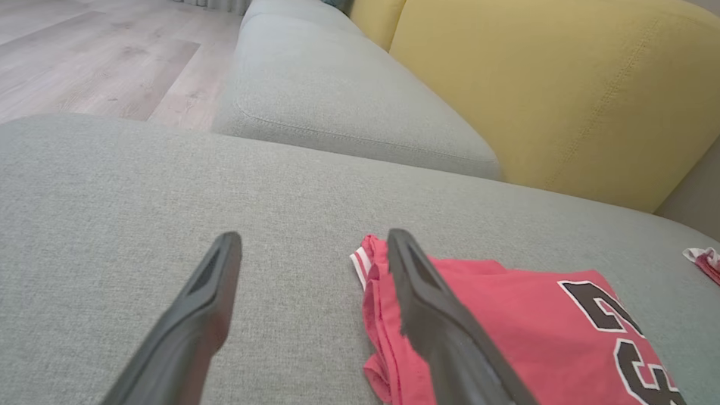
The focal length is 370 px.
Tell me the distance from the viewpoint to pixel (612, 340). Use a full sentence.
The range from the camera to pixel (612, 340) is 0.243 metres.
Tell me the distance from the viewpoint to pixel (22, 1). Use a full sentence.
The range from the camera to pixel (22, 1) is 1.930 metres.
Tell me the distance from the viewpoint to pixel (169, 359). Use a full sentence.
The range from the camera to pixel (169, 359) is 0.061 metres.
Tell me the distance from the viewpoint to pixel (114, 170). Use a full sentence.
The range from the camera to pixel (114, 170) is 0.303 metres.
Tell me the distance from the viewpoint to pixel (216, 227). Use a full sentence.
The range from the camera to pixel (216, 227) is 0.275 metres.
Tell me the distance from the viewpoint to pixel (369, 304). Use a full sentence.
The range from the camera to pixel (369, 304) is 0.232 metres.
